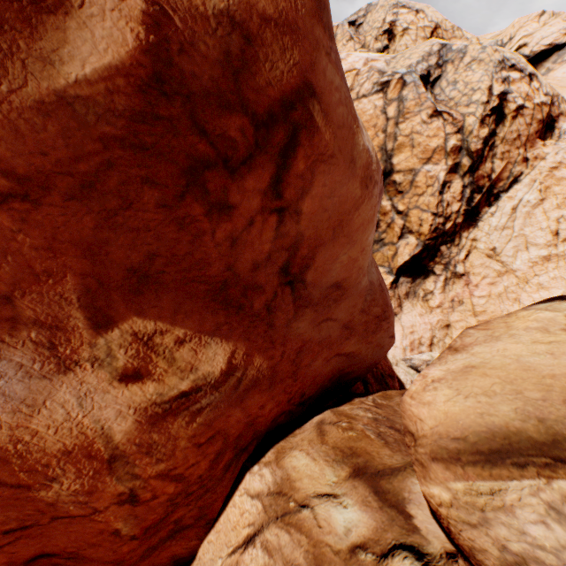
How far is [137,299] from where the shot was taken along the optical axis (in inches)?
150

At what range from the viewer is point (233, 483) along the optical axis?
609cm

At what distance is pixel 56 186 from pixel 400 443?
261 inches

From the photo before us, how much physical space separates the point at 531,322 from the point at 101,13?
6.21m

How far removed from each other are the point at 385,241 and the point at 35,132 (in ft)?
80.0

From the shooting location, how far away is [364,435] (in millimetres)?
5641

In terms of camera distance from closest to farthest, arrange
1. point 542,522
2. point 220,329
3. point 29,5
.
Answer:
point 29,5 → point 542,522 → point 220,329

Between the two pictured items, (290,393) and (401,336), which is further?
(401,336)

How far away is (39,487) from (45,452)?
21.7 inches

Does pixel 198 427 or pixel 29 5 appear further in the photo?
pixel 198 427

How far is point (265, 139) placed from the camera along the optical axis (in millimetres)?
3555

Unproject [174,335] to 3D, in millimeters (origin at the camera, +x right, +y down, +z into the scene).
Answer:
(-1590, 772, 4152)

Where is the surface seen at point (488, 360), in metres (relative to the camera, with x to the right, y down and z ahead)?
(2.75, 1.04, 3.79)

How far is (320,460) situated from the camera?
545cm

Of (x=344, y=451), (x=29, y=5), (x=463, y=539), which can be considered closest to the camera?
(x=29, y=5)

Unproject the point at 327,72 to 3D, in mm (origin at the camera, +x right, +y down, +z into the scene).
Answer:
(619, -2923, 3922)

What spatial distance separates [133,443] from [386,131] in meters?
25.1

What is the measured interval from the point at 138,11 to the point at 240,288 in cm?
329

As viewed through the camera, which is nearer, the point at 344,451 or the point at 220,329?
the point at 220,329

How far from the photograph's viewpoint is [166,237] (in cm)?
360

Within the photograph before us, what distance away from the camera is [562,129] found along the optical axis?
2283 cm

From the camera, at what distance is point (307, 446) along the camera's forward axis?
583 cm

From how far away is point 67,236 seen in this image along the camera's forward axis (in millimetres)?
3098
